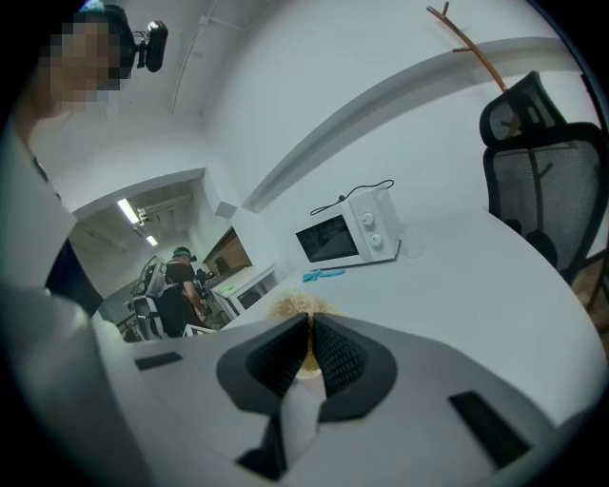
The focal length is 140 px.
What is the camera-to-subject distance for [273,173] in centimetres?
109.4

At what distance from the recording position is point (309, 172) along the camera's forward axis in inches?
39.70

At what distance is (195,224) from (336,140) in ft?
14.345

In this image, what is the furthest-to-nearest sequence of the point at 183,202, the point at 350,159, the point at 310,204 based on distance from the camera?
the point at 183,202 > the point at 310,204 > the point at 350,159

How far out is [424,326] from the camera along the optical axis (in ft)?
0.632

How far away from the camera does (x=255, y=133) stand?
979 mm

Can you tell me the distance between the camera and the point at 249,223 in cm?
154.9

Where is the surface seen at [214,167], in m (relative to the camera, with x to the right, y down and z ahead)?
(-1.111, -0.866, 1.391)

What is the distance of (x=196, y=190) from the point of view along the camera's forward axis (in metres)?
2.557

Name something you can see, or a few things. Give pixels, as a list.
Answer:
- person (181, 284)

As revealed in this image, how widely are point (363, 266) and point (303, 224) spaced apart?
301mm

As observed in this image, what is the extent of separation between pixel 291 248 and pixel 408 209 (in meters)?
1.106

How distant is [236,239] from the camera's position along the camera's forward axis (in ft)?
7.763

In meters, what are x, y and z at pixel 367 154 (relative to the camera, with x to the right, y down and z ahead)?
(0.338, -0.502, 0.717)

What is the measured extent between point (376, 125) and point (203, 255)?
5.301m

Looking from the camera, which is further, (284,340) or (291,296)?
(291,296)

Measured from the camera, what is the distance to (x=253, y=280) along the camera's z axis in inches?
47.66

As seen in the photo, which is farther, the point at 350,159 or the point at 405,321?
the point at 350,159
